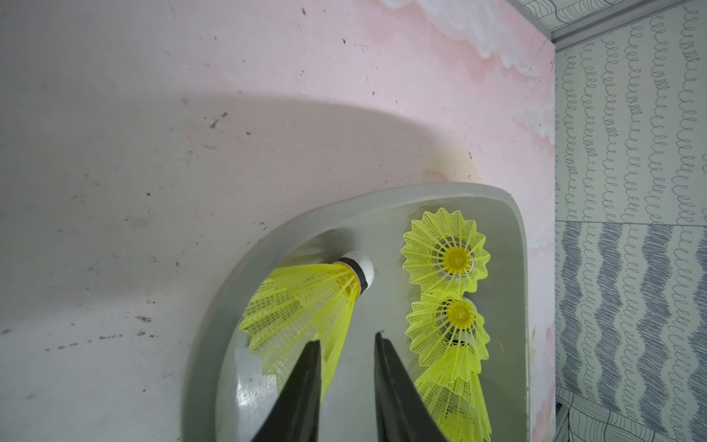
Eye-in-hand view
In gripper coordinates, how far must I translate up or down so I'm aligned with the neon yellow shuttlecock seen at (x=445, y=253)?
2.8cm down
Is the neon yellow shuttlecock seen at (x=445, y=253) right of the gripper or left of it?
right
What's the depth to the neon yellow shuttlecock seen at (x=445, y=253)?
20.0cm
